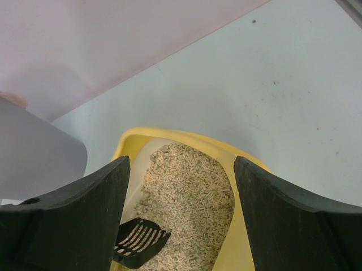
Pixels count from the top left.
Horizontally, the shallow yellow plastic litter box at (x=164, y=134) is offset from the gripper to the left.
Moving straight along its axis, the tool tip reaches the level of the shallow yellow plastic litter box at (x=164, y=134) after 0.136 m.
